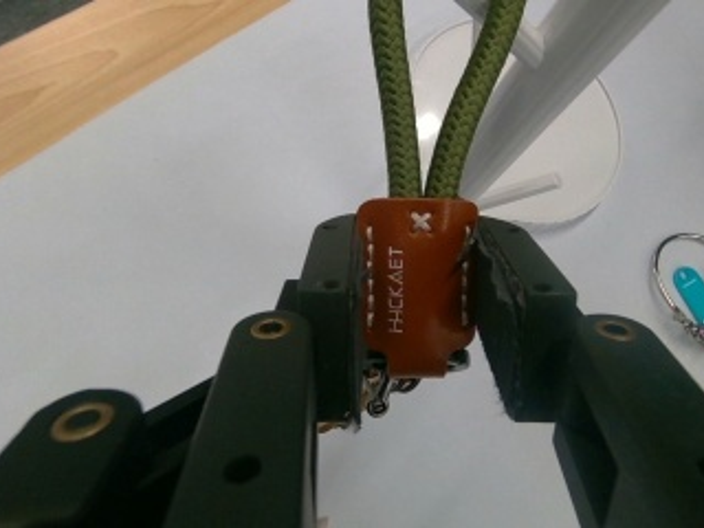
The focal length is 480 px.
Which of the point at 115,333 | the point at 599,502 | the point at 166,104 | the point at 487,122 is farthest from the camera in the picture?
the point at 166,104

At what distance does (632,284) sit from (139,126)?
1.128 ft

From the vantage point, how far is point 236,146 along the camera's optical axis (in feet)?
1.004

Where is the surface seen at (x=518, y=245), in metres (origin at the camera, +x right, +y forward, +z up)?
(0.033, 0.092, 0.004)

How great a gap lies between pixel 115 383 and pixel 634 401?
26.0 cm

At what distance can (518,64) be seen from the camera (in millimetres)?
128

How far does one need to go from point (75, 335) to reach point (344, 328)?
0.771 feet

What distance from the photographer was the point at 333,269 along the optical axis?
8.5cm

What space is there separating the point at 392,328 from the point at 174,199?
22.8 centimetres

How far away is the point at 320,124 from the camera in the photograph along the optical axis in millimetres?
320

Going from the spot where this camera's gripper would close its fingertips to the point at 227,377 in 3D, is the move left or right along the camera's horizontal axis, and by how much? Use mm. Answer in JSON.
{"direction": "left", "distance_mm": 30}

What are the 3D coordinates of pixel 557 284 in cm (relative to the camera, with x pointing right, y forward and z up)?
(3.4, 7.7, -0.3)

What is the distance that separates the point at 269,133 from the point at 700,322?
12.91 inches

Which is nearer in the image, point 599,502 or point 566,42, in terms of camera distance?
point 599,502

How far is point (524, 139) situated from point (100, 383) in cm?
23.9

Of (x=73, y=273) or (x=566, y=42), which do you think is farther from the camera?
(x=73, y=273)

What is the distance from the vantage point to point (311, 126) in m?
0.318

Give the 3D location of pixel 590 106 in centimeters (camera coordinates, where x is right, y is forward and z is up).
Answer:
(18.0, 34.5, 11.8)

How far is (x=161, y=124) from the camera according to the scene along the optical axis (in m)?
0.303

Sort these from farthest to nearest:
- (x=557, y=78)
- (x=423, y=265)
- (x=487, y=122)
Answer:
(x=487, y=122)
(x=557, y=78)
(x=423, y=265)

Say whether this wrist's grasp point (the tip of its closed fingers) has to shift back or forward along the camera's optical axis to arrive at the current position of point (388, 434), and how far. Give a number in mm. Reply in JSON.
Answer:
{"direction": "forward", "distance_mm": 166}

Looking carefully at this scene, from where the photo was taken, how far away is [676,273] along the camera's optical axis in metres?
0.332

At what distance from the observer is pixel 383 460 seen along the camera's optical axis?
0.268 m

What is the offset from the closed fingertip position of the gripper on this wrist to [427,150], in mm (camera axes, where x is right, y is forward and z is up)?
(38, 207, 71)

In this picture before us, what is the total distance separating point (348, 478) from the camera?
0.263m

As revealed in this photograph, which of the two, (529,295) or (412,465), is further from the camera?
(412,465)

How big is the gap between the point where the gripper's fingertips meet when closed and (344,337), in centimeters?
3.5
